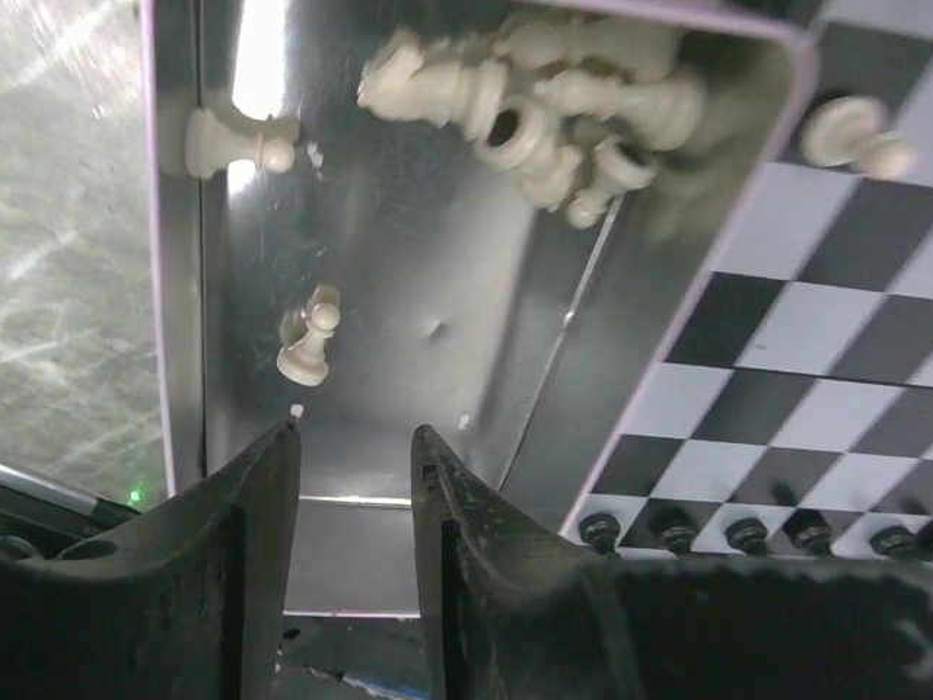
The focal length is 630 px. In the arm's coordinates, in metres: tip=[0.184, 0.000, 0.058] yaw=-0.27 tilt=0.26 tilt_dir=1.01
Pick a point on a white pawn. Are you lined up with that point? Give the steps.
White pawn: at (847, 139)
Spot straight below the gripper: (348, 307)
Offset right in the picture ≈ 0.118 m
Offset up in the picture ≈ 0.058 m
Picture right, in the arm's axes = (cos(yaw), sin(yaw)) = (cos(-0.27), sin(-0.27)) = (0.964, -0.267)
Picture up, in the arm's axes = (-sin(yaw), cos(yaw)) = (0.267, 0.964)
Move = offset right × picture right + offset up × picture up = 0.118 × (0.964, -0.267) + 0.058 × (0.267, 0.964) = (0.129, 0.024) m
Target = tip + move = (0.184, 0.000) + (0.129, 0.024) = (0.313, 0.024) m
Length of the move = √(0.129² + 0.024²) = 0.131 m
Lined up (within 0.02 m)? 0.131 ≥ 0.02, so no
